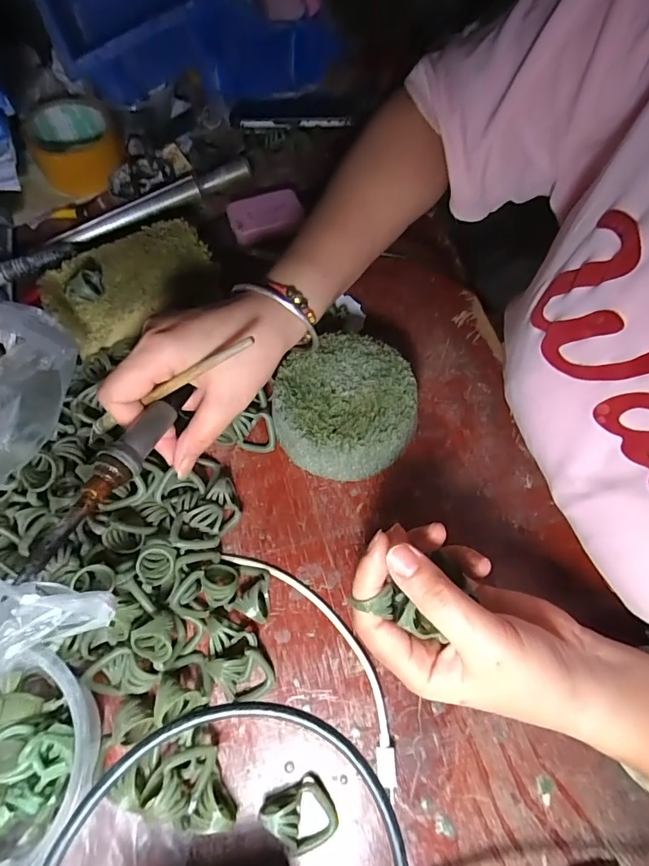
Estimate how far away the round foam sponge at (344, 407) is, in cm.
33.2
